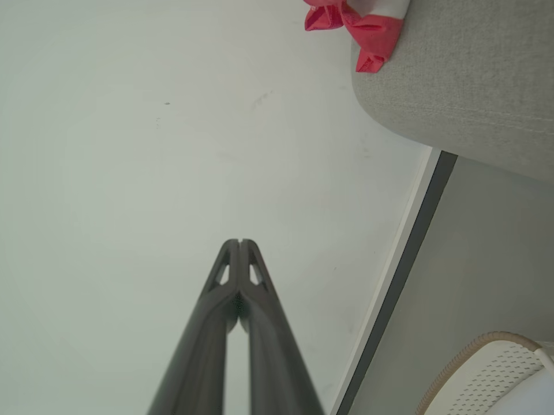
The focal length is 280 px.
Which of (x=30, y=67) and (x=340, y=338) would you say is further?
(x=340, y=338)

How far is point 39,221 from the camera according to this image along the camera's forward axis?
52.5 cm

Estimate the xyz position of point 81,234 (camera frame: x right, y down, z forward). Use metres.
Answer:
(-0.423, 0.056, 0.553)

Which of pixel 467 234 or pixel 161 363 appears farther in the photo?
pixel 161 363

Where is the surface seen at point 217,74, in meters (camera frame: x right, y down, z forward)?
(-0.106, -0.234, 0.499)

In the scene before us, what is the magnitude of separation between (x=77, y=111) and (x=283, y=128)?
0.378 meters

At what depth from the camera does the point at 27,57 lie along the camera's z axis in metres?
0.428

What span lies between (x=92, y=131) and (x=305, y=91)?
1.313 feet

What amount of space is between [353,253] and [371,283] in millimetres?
110

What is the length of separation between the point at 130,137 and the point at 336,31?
41.0cm

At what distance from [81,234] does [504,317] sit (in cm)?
82.7

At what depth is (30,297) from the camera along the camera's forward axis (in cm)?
57.9

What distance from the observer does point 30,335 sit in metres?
0.617

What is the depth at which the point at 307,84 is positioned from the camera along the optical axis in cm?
53.4

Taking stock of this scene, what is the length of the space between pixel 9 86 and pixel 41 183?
17.6 centimetres

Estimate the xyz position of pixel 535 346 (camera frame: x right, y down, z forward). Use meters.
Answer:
(0.279, 0.150, 0.309)

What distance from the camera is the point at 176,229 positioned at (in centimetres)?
58.8

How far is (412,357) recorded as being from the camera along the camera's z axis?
0.694m

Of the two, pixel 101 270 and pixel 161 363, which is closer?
pixel 101 270

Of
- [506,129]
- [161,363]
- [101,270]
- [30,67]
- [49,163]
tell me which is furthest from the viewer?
[161,363]

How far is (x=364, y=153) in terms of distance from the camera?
602mm

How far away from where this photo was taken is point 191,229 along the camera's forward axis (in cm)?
59.4

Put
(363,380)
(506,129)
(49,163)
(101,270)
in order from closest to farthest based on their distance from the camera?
(506,129) < (49,163) < (101,270) < (363,380)
